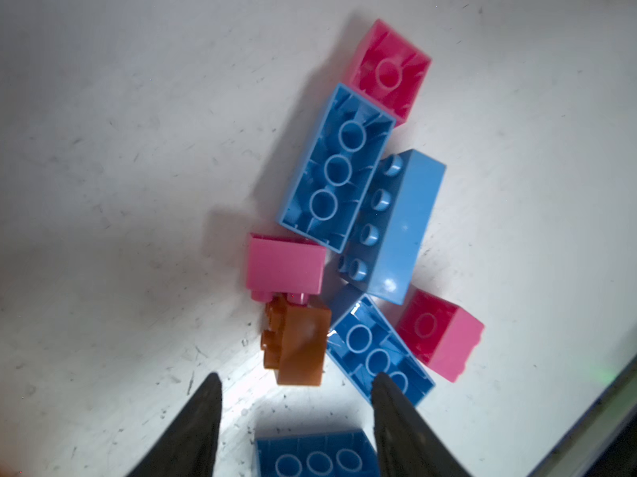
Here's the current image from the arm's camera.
which way must the pink lego at x=438, y=330 travel sideways to end up centred in the photo?
1: right
2: left
2
Which side should the gripper move toward to decrease its distance from the blue brick at x=367, y=350?
1: right
2: left
1
For alignment with the gripper, which side of the frame should the blue lego at x=378, y=262 be shifted toward?
1: right
2: left
2
Which vertical direction in the frame moves the gripper toward the blue lego at x=378, y=262?
1: up
2: down
1
